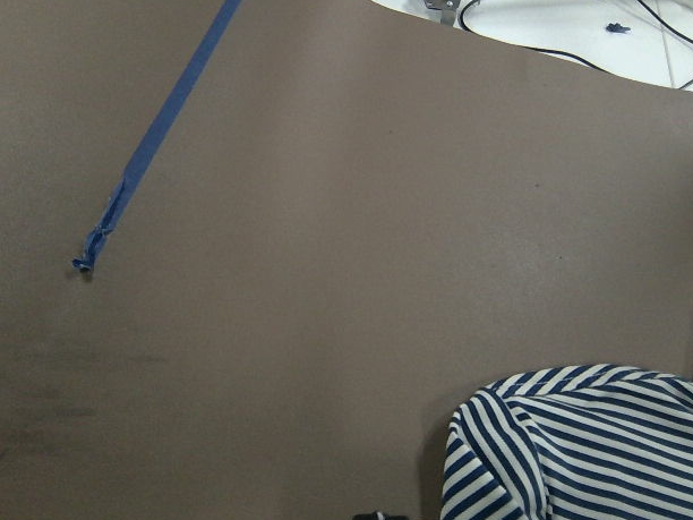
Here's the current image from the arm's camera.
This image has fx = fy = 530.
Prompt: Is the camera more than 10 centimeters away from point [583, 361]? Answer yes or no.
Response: yes

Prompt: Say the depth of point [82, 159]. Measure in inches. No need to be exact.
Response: The distance from the camera to point [82, 159] is 10 inches.

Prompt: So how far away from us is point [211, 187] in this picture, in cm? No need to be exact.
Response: Seen from the camera, point [211, 187] lies at a depth of 27 centimeters.

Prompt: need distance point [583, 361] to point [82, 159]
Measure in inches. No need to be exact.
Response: The actual distance between point [583, 361] and point [82, 159] is close to 11 inches.

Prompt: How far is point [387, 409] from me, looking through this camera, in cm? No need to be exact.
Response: Point [387, 409] has a depth from the camera of 23 centimeters.

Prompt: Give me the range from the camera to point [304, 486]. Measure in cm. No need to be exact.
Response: Point [304, 486] lies at roughly 20 centimeters from the camera.

